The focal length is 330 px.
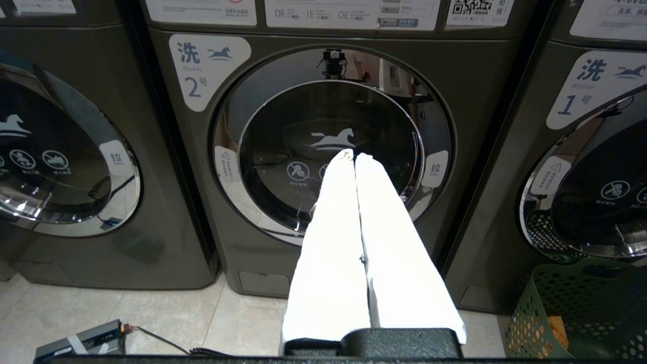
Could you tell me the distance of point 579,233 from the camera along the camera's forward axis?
81.6cm

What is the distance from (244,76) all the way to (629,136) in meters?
0.750

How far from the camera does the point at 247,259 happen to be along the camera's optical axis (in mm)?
995

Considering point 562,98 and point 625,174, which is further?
point 625,174

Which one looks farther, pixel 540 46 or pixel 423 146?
pixel 423 146

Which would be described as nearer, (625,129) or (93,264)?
(625,129)

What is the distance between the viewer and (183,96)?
0.652 meters

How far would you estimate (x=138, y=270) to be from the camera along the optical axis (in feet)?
3.489

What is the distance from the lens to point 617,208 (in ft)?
2.502

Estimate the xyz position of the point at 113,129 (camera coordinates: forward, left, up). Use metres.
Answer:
(0.720, 0.456, 0.121)

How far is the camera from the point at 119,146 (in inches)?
29.35

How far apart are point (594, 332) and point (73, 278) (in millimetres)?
1667

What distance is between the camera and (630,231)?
31.40 inches

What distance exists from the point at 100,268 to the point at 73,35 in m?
0.758

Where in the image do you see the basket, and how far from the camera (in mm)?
(575, 308), 964 mm

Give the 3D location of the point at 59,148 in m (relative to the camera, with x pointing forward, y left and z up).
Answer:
(0.762, 0.609, 0.083)

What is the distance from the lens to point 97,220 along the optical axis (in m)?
0.893

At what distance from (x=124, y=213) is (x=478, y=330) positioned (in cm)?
110.9

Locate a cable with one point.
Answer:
(162, 338)
